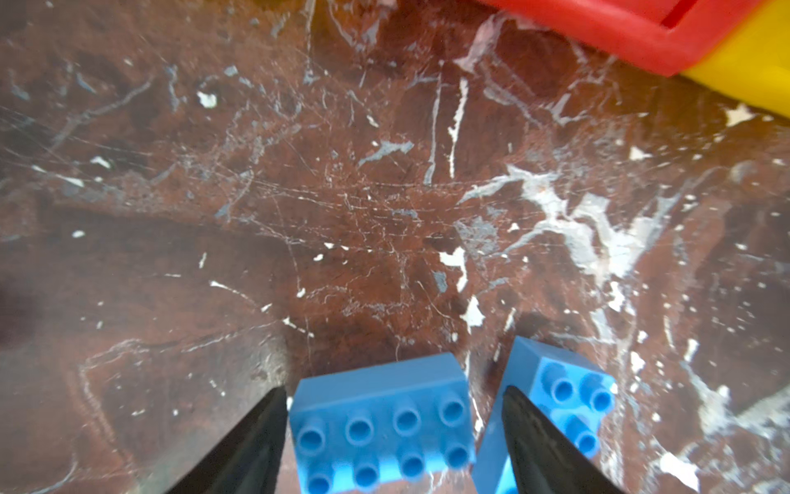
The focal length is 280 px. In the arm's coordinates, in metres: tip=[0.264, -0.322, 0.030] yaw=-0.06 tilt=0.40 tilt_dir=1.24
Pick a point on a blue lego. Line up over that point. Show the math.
Blue lego: at (382, 420)
Spot straight below the gripper: (390, 401)
Offset right in the image: about -0.003 m
Offset up in the image: about -0.006 m
Image right, in the arm's axes = (cos(yaw), sin(yaw)) = (cos(-0.06), sin(-0.06)) = (0.998, -0.060)
Image up, in the arm's axes = (-sin(yaw), cos(yaw)) = (0.060, 0.998)
Move = offset right * image right + offset up * image up = -0.003 * (0.998, -0.060) + (-0.006) * (0.060, 0.998) = (-0.003, -0.006) m
Goal = tip + move = (0.264, -0.322) + (-0.003, -0.006) = (0.261, -0.328) m
Distance to move = sqrt((-0.003)^2 + (-0.006)^2) = 0.007 m
Lined up before the move (within 0.02 m)? 0.007 < 0.02, so yes
